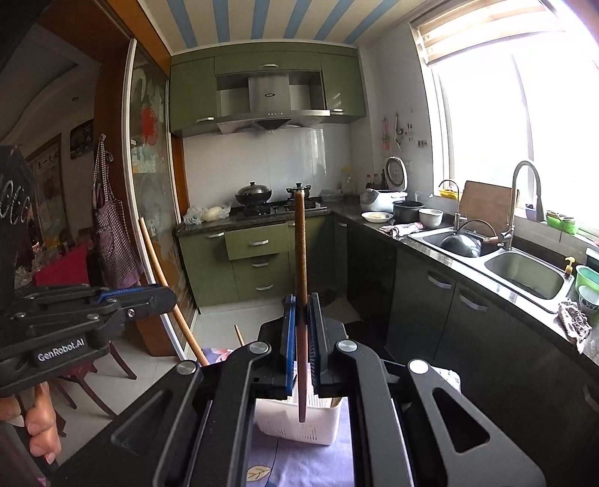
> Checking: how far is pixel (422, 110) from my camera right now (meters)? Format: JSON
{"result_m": 1.25}
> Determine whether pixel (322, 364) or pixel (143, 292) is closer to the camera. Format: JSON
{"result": "pixel (322, 364)"}
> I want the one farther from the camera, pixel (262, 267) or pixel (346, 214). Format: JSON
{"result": "pixel (262, 267)"}
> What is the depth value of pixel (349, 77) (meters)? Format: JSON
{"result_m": 1.70}
